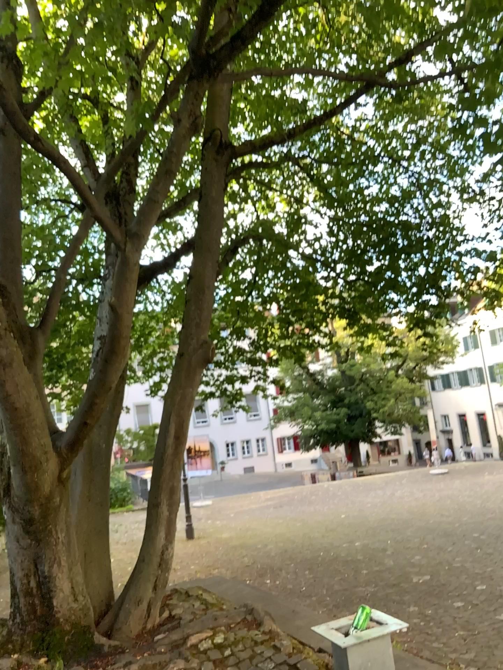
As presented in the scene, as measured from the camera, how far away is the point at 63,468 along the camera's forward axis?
147 inches

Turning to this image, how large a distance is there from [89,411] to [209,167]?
2161mm

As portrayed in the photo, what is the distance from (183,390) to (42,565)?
154cm

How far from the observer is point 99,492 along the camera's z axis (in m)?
4.49

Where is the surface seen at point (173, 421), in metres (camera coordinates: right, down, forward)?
(-0.61, 0.74, 4.43)

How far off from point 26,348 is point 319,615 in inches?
120

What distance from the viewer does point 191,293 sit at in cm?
441

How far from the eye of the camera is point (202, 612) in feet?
13.6

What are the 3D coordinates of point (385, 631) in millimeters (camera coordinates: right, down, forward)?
(658, 1481, 2738)

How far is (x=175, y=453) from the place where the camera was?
174 inches

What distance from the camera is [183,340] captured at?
438 cm

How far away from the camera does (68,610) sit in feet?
12.8

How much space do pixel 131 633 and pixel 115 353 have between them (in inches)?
79.3

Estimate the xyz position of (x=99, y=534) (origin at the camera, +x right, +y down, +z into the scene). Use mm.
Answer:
(-1204, 1648, 4477)

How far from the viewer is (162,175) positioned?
307 cm

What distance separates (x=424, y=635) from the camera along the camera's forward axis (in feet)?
13.4
